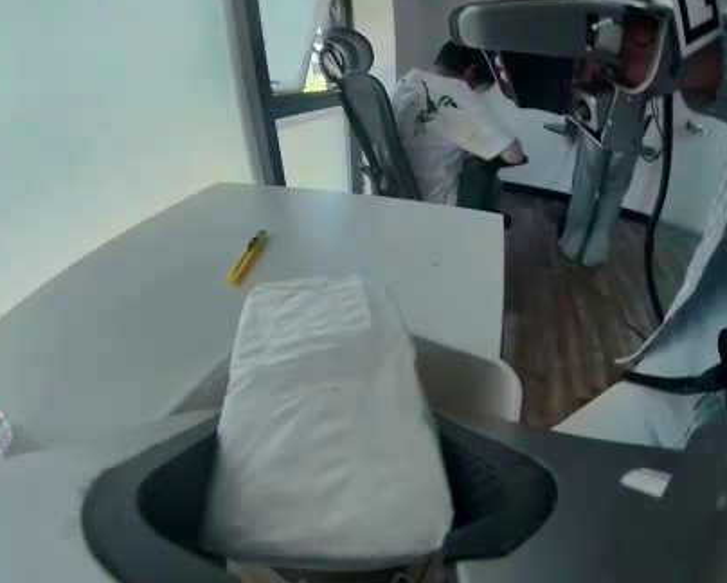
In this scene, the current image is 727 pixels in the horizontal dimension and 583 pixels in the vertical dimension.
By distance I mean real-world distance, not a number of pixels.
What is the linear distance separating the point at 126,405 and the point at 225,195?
1.515ft

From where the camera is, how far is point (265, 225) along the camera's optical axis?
0.379 m

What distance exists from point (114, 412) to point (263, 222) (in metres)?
0.319

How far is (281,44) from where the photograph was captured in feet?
3.535

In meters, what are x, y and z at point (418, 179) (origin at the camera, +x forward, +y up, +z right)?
(0.917, 0.396, 0.201)

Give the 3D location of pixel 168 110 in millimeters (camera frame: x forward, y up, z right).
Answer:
(632, 587, -617)

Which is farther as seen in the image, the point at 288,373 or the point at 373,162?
the point at 373,162

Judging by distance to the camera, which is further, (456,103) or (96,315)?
(456,103)

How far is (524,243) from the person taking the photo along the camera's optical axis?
5.488 ft

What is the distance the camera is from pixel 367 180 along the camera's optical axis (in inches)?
41.83

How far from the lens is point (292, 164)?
1.310m

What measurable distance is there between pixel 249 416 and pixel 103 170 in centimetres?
90.9

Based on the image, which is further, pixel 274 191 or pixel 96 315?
pixel 274 191

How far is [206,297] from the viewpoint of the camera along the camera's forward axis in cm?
25.7

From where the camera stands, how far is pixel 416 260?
0.306 m

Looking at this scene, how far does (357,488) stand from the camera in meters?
0.053

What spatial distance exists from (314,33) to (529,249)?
6.388 ft
